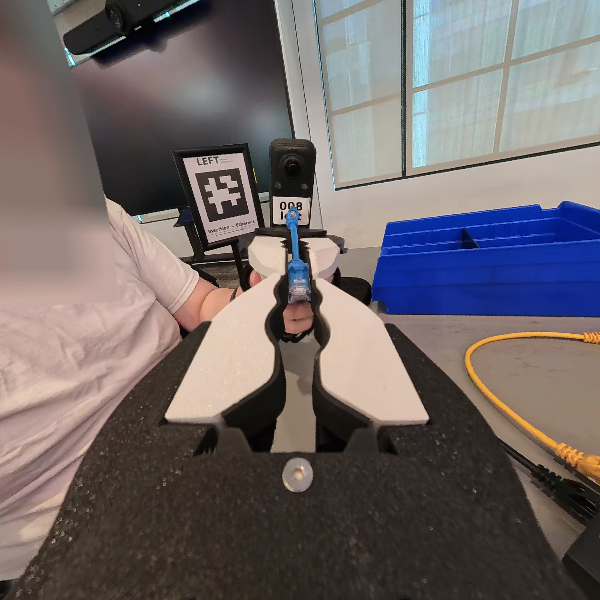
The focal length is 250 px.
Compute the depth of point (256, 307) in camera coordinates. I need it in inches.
4.0

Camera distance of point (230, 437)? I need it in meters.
0.057

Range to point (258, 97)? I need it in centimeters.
143.4

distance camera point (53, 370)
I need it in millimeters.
267

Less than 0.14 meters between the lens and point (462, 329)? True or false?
false

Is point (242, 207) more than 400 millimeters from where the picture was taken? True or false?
true

